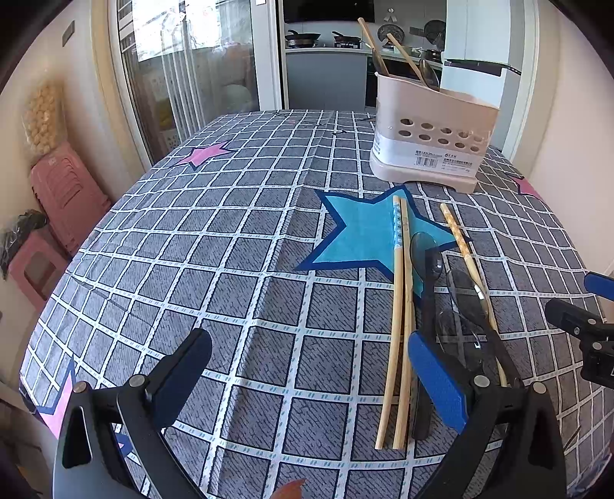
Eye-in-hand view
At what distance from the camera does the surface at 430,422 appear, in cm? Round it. I'd estimate 11 cm.
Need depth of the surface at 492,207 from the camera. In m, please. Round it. Depth: 0.24 m.
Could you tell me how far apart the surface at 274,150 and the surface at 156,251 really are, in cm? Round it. Looks like 24 cm.
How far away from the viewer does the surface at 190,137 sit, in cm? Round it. That's 45 cm.
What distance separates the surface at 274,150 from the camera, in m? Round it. The depth is 0.34 m.
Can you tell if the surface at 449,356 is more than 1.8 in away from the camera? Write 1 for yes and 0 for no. 1
